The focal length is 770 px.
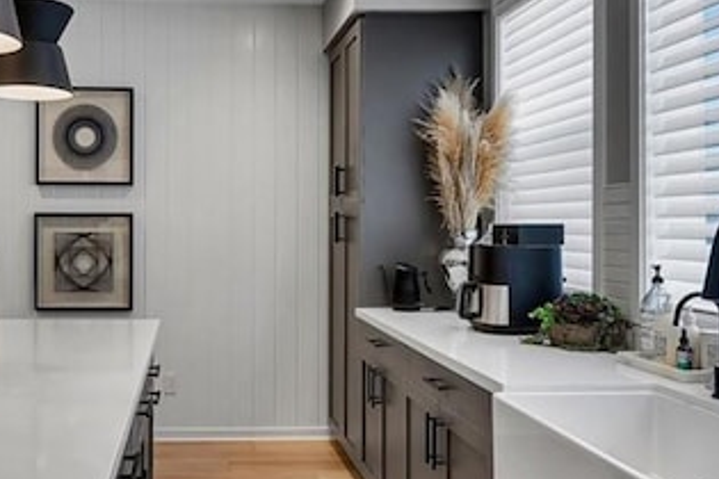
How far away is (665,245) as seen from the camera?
261 cm

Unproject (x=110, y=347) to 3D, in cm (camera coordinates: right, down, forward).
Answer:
(-78, 34, 231)

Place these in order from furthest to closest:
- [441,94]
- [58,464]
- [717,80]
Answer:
[441,94] → [717,80] → [58,464]

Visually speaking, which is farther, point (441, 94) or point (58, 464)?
point (441, 94)

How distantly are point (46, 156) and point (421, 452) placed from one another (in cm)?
285

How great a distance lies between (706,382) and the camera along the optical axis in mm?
2096

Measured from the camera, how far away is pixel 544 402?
199 centimetres

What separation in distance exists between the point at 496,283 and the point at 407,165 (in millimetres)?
1059

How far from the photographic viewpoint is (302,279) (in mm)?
4671

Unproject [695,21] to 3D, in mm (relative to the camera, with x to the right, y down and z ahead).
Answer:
(949, -633, 2454)

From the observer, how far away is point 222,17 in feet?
14.9

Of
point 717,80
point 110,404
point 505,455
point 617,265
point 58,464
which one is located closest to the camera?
point 58,464

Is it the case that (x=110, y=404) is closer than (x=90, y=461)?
No

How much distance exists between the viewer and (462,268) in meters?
3.70

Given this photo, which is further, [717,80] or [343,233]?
[343,233]

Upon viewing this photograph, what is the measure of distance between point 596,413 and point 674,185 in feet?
2.83

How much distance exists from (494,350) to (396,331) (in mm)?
563

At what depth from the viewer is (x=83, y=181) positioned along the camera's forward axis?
437 centimetres

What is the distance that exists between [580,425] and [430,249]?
200cm

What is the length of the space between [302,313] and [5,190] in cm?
194

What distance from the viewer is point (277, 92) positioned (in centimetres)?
462

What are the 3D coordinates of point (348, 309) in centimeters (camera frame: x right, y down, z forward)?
(-8, 38, 419)

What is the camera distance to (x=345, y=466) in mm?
4187
